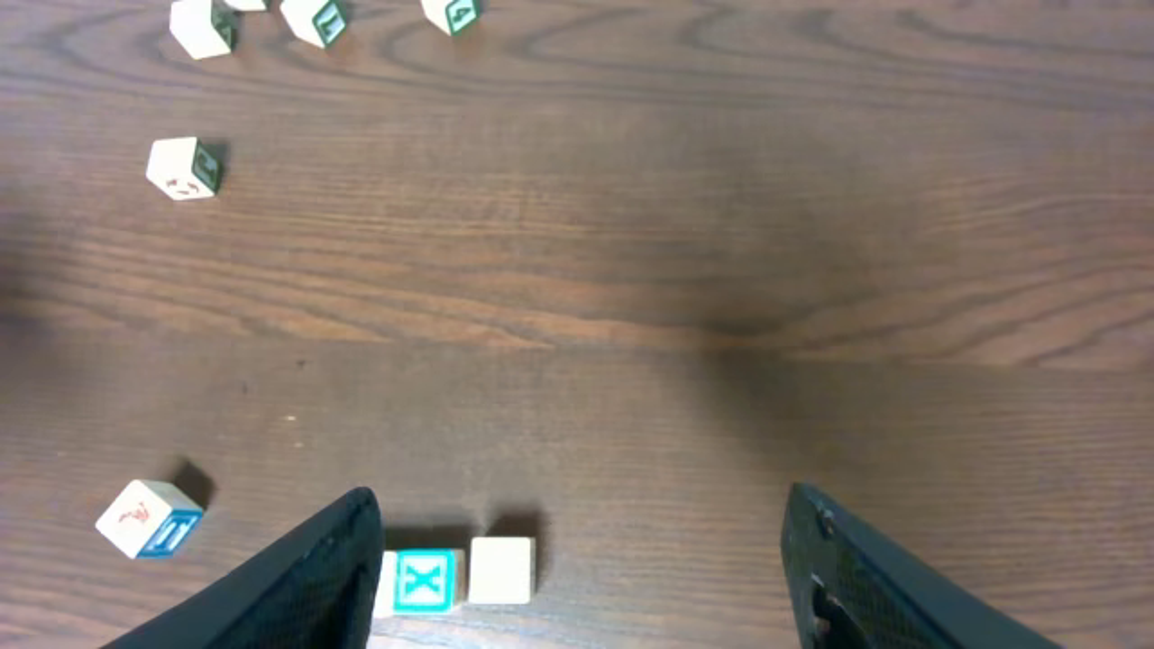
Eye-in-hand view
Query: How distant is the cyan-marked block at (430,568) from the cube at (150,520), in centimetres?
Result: 15.8
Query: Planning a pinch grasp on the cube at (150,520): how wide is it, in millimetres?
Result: 43
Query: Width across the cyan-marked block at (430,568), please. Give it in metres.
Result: 0.033
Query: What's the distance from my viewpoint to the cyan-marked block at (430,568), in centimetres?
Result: 29.5
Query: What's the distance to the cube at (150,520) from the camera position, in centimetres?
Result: 31.2
